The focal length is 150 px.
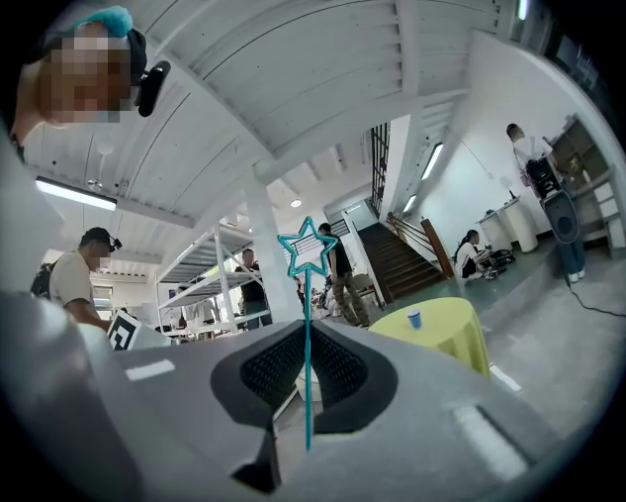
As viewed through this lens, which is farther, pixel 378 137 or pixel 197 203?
pixel 378 137

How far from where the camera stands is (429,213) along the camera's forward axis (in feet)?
12.97

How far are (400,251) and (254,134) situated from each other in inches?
165.60

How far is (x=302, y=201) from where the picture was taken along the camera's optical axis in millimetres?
7943

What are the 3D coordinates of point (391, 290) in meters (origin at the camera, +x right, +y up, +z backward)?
(1.634, -0.834, -2.884)

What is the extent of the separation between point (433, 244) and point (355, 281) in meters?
1.73

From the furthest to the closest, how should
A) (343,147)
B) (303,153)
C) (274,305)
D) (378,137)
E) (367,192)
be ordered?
(367,192) > (343,147) > (378,137) > (303,153) > (274,305)

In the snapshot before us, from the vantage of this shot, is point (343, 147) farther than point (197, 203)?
Yes

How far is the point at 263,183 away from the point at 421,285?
329.3 centimetres

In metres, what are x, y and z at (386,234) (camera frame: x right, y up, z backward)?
(2.780, 0.631, -5.334)

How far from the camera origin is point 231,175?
1.77m

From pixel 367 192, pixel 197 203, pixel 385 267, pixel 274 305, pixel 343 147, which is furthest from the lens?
pixel 367 192

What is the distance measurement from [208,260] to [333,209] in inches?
289.27

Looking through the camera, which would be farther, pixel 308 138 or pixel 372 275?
pixel 372 275

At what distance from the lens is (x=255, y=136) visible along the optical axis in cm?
131.6

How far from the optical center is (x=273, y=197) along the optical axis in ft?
24.10

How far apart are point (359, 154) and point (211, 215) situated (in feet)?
23.58

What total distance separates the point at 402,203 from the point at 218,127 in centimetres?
548.8

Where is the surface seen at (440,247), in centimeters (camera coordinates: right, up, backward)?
(245.4, 6.4, -237.4)

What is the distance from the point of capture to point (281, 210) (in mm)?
8248

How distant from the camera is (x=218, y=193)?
194.9 centimetres

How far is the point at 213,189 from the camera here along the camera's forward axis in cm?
183.9

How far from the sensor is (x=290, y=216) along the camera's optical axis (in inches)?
318.93
